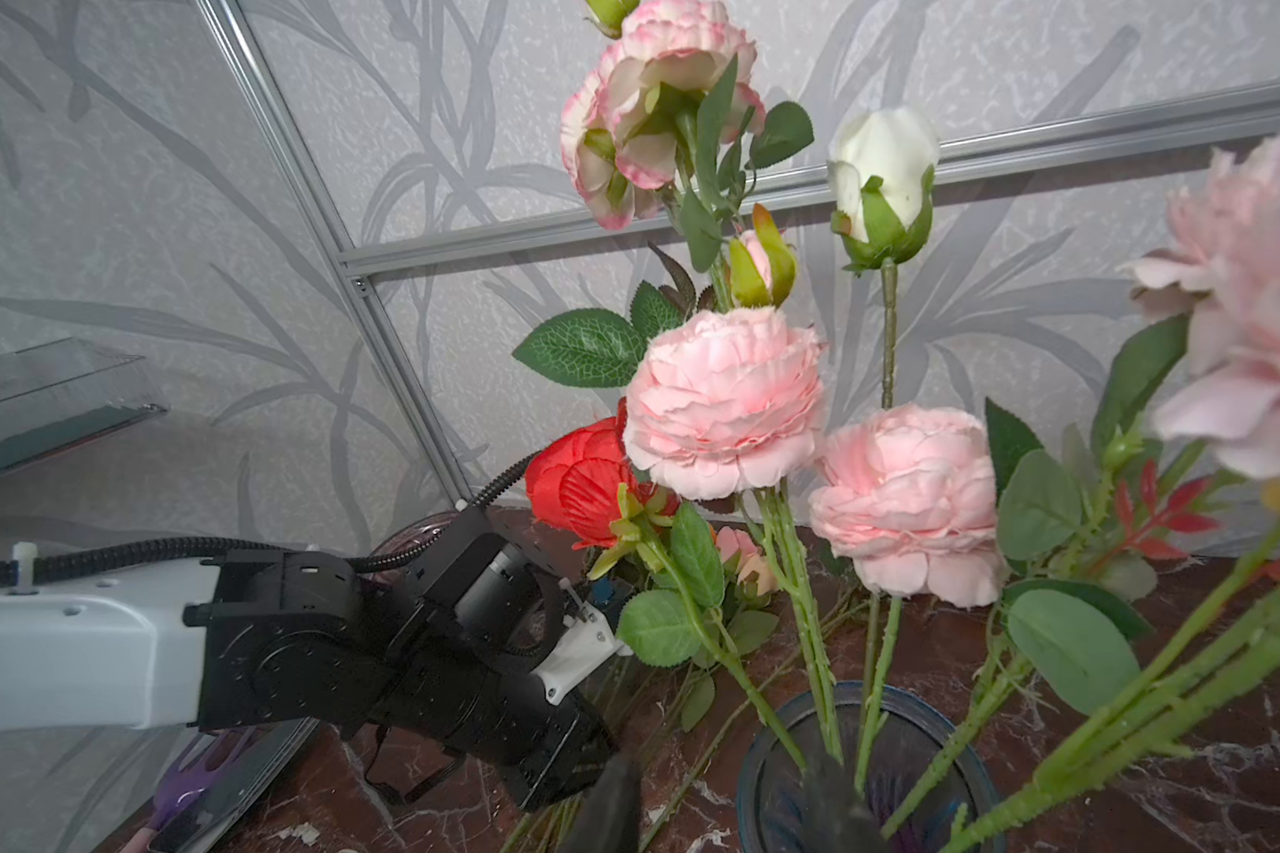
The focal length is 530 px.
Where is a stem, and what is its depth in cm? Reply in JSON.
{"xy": [890, 270], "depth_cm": 24.6}
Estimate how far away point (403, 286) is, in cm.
78.6
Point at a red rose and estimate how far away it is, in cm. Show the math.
Pixel: (575, 477)
Endpoints: (564, 436), (615, 543)
Span in the image = √((615 − 564)² + (543 − 436)²) = 119 px
True span ≈ 5.4 cm
Distance = focal length × true span / span in the image = 530 × 5.4 / 119 = 24.1 cm
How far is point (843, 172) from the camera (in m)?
0.239
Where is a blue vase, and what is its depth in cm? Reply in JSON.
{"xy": [769, 792], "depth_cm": 23.1}
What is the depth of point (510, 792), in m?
0.351
